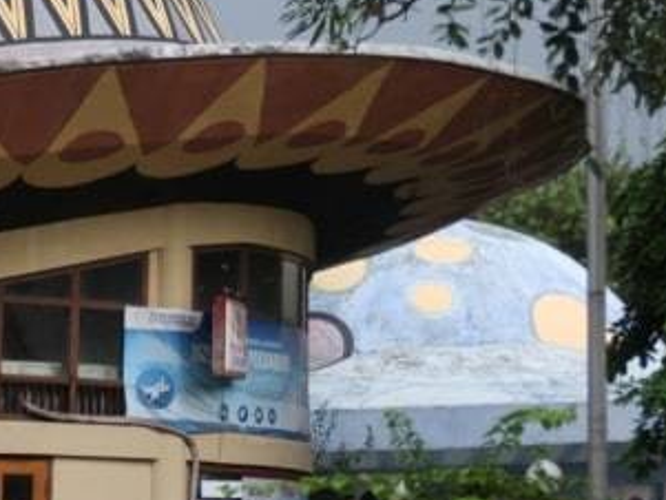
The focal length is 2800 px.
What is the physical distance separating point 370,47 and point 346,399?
14.3 metres

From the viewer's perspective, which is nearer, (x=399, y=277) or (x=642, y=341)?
(x=642, y=341)

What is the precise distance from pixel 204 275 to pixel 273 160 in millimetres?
1514

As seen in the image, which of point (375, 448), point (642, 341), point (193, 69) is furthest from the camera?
point (375, 448)

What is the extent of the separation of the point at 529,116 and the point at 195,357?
4419 mm

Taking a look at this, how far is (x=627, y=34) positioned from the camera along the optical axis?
1328 centimetres

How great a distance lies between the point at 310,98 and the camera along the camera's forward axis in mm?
26294

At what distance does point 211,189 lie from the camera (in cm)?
2764

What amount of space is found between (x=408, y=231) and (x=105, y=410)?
22.1 feet

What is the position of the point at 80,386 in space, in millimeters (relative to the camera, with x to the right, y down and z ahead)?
(-2421, 1307, 26821)

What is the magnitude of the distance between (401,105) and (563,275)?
17.8 meters

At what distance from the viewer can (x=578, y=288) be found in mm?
44224

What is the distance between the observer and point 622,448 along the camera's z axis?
37.9 meters

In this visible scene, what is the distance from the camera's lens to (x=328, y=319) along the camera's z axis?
144ft

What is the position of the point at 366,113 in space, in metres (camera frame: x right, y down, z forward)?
(0.32, -1.31, 26.95)

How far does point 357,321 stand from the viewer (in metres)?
44.0

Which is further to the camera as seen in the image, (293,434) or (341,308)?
(341,308)

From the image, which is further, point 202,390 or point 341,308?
point 341,308

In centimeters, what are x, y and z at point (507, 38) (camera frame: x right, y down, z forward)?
(81, -98, 1298)

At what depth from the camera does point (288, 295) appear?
29.1 metres

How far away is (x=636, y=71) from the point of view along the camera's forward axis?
1324cm

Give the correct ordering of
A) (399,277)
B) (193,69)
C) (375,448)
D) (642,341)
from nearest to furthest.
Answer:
(193,69), (642,341), (375,448), (399,277)

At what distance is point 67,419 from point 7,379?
68 centimetres
